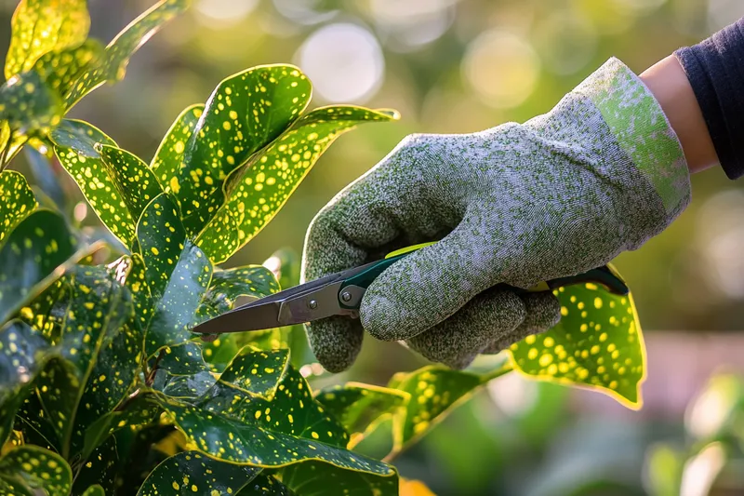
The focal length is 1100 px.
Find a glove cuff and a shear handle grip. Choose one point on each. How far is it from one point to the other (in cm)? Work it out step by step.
Glove cuff: pixel (641, 130), depth ≈ 50.5 cm
Shear handle grip: pixel (551, 285), depth ≈ 53.2 cm
Gap in the image plane ≈ 8.0 cm
Depth gap = 53.2 - 50.5 = 2.7 cm
Distance = √(gap in the image plane² + depth gap²) = √(8.0² + 2.7²) = 8.4 cm
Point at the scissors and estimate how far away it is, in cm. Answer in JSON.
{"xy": [352, 295], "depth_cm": 50.1}
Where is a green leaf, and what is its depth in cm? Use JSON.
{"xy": [266, 424], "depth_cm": 43.9}
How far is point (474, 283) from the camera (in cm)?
49.7
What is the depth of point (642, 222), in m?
0.517
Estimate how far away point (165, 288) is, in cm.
41.6
